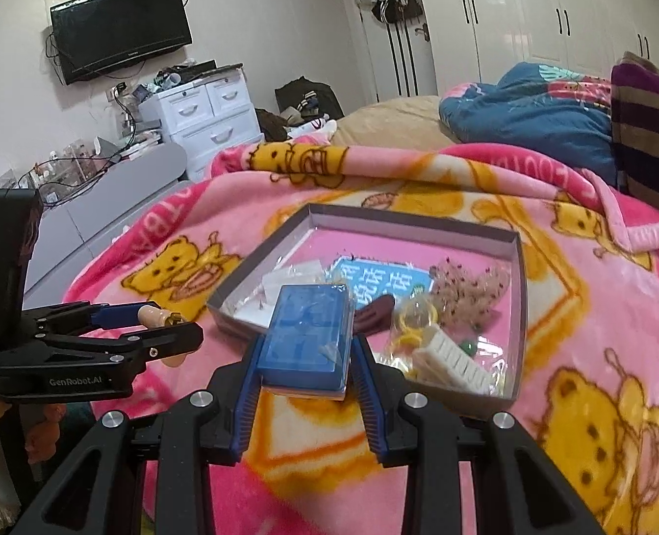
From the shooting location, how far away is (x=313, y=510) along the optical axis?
0.16 metres

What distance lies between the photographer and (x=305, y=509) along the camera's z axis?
16.3cm

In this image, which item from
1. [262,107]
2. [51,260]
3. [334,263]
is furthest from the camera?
[262,107]

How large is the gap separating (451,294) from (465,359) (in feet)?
0.27

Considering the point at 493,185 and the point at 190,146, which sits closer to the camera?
the point at 493,185

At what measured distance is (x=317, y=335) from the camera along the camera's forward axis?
0.11m

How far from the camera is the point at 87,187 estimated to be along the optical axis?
35.08 inches

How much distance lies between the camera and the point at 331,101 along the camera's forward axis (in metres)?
2.06

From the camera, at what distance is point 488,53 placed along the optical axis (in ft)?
5.59

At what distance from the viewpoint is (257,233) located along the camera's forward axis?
46.9 cm

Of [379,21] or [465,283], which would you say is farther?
[379,21]

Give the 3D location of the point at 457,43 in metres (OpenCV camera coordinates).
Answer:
(1.088, -1.827, 1.799)

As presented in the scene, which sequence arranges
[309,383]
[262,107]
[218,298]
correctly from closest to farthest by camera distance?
1. [309,383]
2. [218,298]
3. [262,107]

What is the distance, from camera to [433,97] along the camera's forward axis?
1.40 metres

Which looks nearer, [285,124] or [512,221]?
[512,221]

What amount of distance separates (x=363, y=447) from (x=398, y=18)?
338.6cm

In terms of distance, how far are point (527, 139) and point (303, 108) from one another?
1.83 meters

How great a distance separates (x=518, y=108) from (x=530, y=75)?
0.12 meters

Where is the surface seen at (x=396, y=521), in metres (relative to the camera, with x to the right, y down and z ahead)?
(0.049, 0.172, 0.147)

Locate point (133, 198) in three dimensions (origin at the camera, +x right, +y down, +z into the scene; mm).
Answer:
(-816, -294, 1042)

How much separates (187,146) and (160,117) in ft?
0.68

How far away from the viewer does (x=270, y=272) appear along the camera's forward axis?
38.5 cm

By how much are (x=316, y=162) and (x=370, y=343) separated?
380 millimetres
